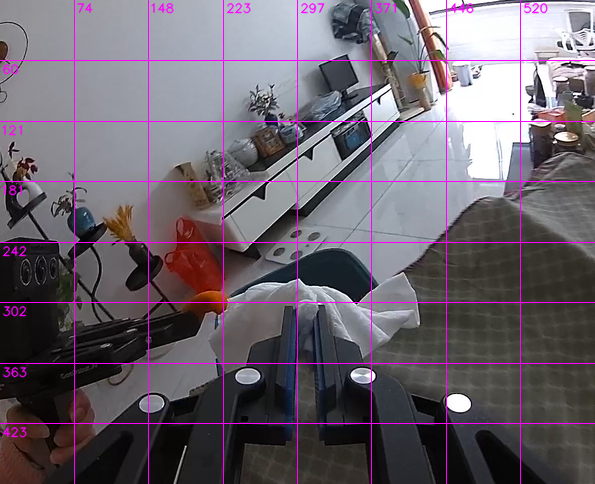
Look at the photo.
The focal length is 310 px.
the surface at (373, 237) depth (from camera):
1.5 metres
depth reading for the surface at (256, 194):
1.7 metres
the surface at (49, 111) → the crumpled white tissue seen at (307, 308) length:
1.7 metres
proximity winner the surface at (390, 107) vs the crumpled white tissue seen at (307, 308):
The crumpled white tissue seen at (307, 308)
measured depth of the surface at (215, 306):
0.2 metres
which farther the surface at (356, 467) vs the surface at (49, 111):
The surface at (49, 111)
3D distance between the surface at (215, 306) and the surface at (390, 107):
2.7 metres
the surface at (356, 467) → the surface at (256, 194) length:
1.6 metres
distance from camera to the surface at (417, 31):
2.4 metres
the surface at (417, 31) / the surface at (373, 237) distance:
2.5 metres
